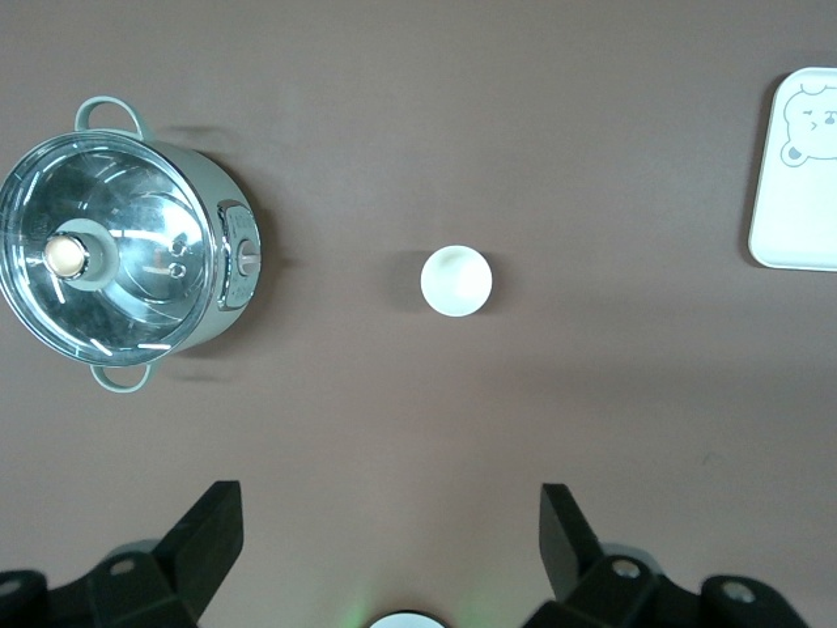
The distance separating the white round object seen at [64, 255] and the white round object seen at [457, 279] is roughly 381mm.
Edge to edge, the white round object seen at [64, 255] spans 41mm.
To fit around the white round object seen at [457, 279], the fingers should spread 75mm.
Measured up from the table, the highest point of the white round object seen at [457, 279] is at 83mm.
